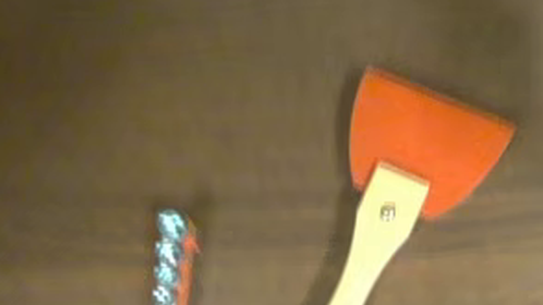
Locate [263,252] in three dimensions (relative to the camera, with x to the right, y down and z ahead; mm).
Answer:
(-4, 62, 379)

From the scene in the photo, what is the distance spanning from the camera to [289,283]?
36.9 centimetres

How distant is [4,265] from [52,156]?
77 millimetres

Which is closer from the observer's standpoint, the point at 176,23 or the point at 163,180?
the point at 163,180

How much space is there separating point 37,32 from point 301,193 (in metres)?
0.23

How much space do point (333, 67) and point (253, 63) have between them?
0.177 feet

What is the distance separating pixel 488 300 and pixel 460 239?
3.9cm

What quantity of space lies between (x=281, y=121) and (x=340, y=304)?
125 mm

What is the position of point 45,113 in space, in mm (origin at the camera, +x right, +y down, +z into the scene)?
(-152, -26, 447)

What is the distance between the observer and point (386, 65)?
1.266 ft

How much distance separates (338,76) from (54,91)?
0.20 m

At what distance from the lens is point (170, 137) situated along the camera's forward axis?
41.6cm

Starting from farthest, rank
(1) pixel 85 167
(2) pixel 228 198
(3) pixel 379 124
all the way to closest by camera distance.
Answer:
(1) pixel 85 167 > (2) pixel 228 198 > (3) pixel 379 124

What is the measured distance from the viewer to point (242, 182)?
15.52 inches

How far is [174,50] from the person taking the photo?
431 mm

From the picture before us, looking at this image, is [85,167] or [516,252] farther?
[85,167]

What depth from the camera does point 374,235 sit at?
34.6 centimetres

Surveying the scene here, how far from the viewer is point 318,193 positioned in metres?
0.38

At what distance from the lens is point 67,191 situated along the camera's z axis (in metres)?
0.43

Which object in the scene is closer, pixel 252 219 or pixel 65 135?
pixel 252 219

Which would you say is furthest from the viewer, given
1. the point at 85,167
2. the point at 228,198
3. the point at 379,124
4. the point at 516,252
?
the point at 85,167

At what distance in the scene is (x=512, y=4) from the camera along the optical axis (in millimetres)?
372

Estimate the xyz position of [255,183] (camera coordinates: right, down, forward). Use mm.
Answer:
(-8, 20, 391)
